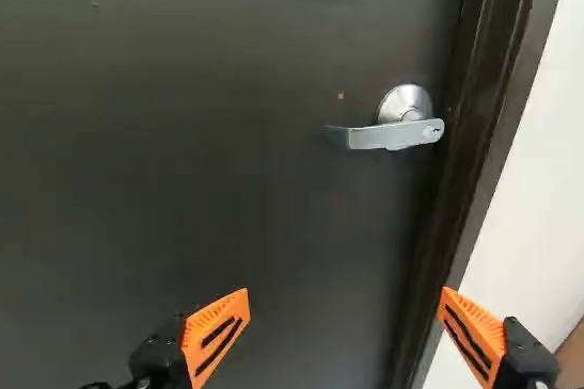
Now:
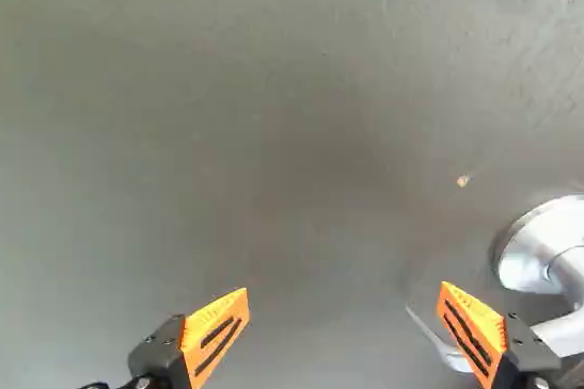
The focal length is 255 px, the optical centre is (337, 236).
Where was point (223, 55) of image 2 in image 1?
[196, 63]
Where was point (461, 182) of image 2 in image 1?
[340, 97]
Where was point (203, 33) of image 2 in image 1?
[183, 54]
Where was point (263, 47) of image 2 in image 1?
[216, 53]
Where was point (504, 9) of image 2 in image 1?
[322, 3]
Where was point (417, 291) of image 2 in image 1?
[346, 171]
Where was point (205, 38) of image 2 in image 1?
[185, 56]
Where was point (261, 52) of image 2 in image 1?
[215, 56]
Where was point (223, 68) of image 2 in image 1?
[198, 69]
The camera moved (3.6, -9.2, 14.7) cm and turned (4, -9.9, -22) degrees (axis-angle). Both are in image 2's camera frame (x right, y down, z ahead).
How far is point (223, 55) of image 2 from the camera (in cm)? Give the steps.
Match in image 1: (196, 63)
Lens distortion: small
Corrected for the turn = (196, 63) rotated by (-4, 9.9, 22) degrees = (315, 68)
Disparity in x = 315 - 223 = 92 px
Pixels from centre = 315 - 337 = -22 px
Depth = (focal length * move right - pixels from centre * move ahead) / disparity = (255 * 3.6 - (-22) * 14.7) / 92 = (918 - (-323.4)) / 92 = 1241.4 / 92 = 13.5 cm
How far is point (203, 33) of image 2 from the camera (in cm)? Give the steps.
Match in image 1: (183, 54)
Lens distortion: small
Corrected for the turn = (183, 54) rotated by (-4, 9.9, 22) degrees = (308, 58)
Disparity in x = 308 - 203 = 105 px
Pixels from centre = 308 - 337 = -29 px
Depth = (focal length * move right - pixels from centre * move ahead) / disparity = (255 * 3.6 - (-29) * 14.7) / 105 = (918 - (-426.3)) / 105 = 1344.3 / 105 = 12.8 cm
